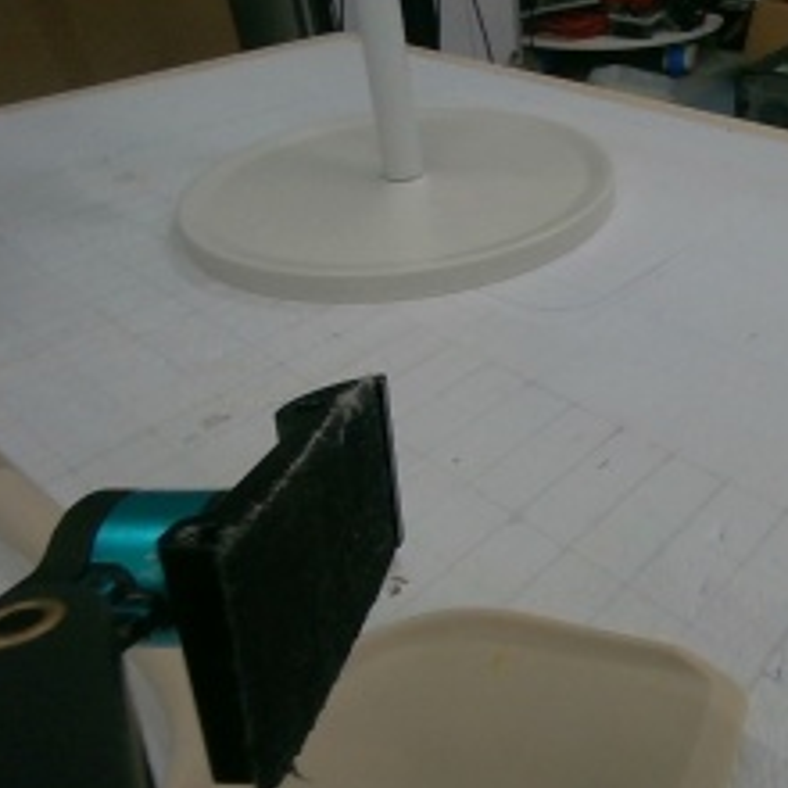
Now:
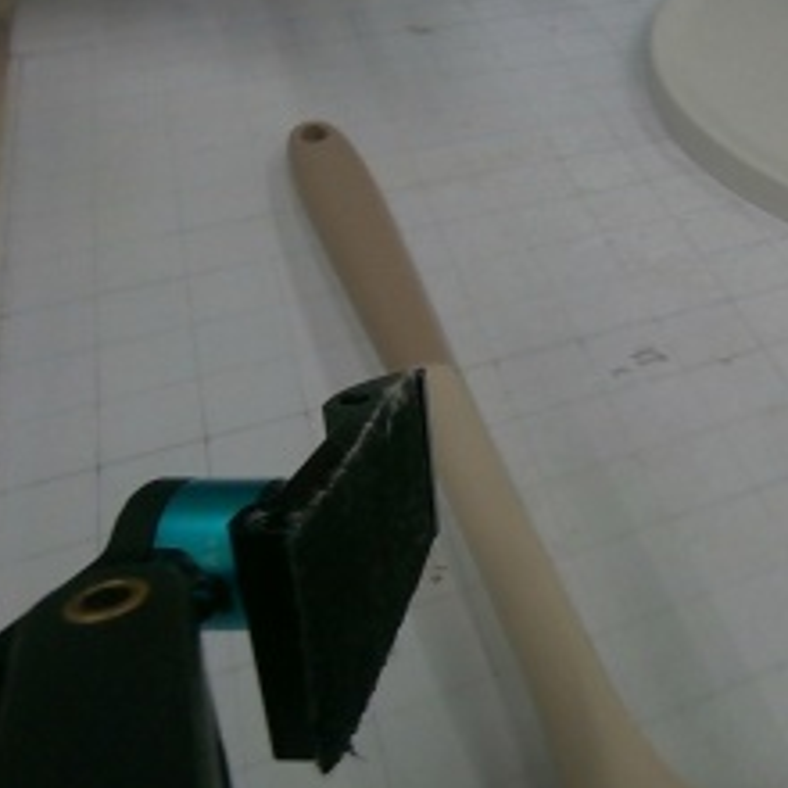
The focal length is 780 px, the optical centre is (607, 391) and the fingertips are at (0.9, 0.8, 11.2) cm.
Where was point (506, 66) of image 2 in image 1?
[49, 272]
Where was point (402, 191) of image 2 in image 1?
out of view
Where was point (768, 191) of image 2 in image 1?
[297, 285]
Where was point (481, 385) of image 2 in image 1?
[61, 490]
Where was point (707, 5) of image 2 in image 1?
[226, 184]
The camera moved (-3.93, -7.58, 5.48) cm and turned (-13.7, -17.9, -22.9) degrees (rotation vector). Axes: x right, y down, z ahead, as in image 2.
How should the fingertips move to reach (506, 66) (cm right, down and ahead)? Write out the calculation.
Match in image 1: (49, 272)
Lens distortion: small
Corrected for the turn = (49, 272) rotated by (13.7, 17.9, 22.9) degrees = (437, -50)
Shift in y = -50 - 66 = -116 px
Pixels from centre = -50 - 391 = -441 px
Depth = (focal length × move down - pixels from centre × move ahead) / shift = (780 × (-7.58) - (-441) × 5.48) / (-116) = (-5912.4 - (-2416.68)) / (-116) = -3495.72 / (-116) = 30.1 cm
Right of the camera = (x - centre x) × depth / focal length = (506 - 607) × 30.1 / 780 = -3.9 cm
Down from the camera = (y - centre y) × depth / focal length = (66 - 391) × 30.1 / 780 = -12.5 cm
Offset = (right, down, depth) - fingertips = (-3.9, -12.5, 30.1) - (0.9, 0.8, 11.2) = (-4.8, -13.3, 18.9) cm
Would the fingertips close on that exact spot? no
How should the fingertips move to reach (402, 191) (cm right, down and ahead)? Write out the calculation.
Match in image 1: out of view, so can't triangulate
Depth by eye ≈ 24.7 cm
Right of the camera = (x - centre x) × depth / focal length = (402 - 607) × 24.7 / 780 = -6.5 cm
Down from the camera = (y - centre y) × depth / focal length = (191 - 391) × 24.7 / 780 = -6.3 cm
Offset = (right, down, depth) - fingertips = (-6.5, -6.3, 24.7) - (0.9, 0.8, 11.2) = (-7.4, -7.1, 13.5) cm
Would the fingertips close on that exact spot? no
